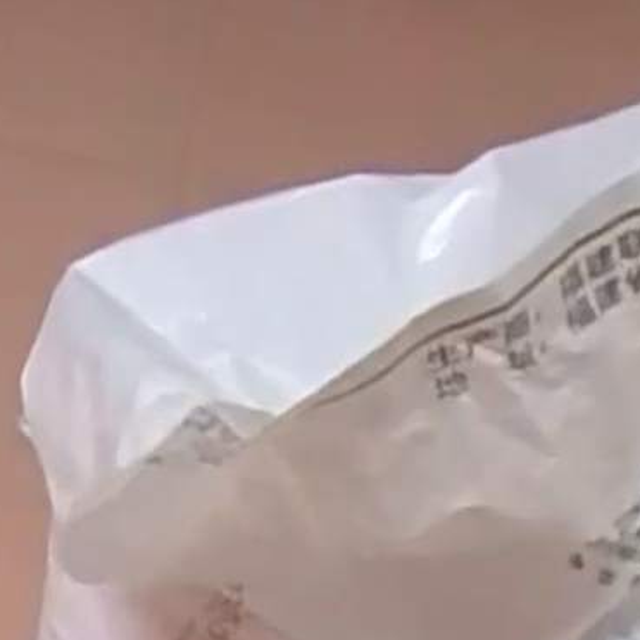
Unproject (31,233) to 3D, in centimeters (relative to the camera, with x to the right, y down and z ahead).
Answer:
(-32.8, -9.8, 152.0)

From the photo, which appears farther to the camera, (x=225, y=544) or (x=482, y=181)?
(x=482, y=181)

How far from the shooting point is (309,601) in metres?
0.780

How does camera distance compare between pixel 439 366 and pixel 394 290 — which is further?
pixel 394 290

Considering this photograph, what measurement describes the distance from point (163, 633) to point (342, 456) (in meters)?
0.309

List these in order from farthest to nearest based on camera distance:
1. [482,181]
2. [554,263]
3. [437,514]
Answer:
1. [482,181]
2. [437,514]
3. [554,263]

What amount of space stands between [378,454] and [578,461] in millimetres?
110

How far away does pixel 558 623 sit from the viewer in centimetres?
75.6

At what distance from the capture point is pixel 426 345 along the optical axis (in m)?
0.557

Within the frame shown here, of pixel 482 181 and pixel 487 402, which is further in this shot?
pixel 482 181

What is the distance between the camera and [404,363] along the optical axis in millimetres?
560

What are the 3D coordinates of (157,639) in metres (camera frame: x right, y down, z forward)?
(-0.101, 0.200, 0.827)

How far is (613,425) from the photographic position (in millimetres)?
632

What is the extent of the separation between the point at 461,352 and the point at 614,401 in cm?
10.1

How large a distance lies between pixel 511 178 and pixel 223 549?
0.281m

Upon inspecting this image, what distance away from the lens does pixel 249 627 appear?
801 millimetres

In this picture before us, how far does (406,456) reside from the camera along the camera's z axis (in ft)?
1.907

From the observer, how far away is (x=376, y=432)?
1.874 feet

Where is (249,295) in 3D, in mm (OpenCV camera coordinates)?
(-45, -15, 842)

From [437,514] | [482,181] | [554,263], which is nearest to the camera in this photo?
[554,263]

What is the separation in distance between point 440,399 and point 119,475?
140 mm

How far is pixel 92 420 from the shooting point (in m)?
0.642

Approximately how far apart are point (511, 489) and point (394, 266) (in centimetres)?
24.1
